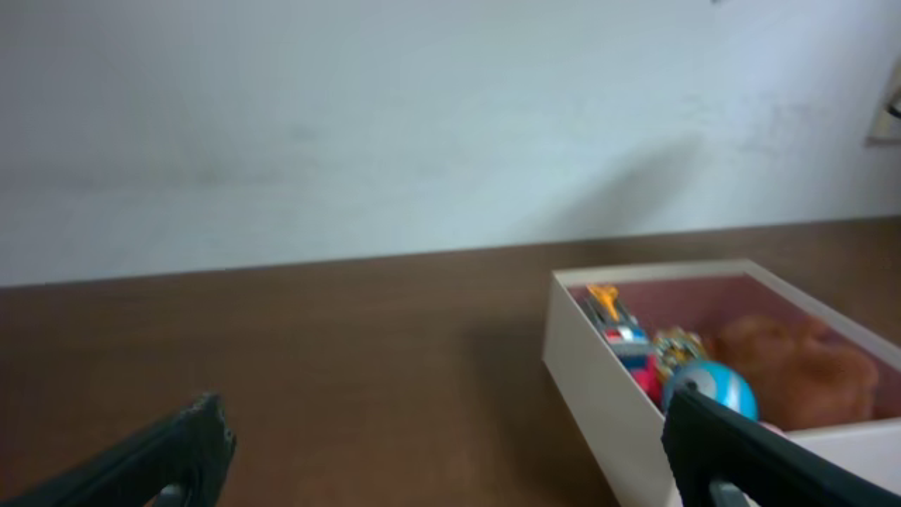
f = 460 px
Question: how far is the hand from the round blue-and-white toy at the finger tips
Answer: 27.6cm

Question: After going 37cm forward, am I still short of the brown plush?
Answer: no

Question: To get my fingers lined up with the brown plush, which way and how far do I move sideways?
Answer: 23.7cm right

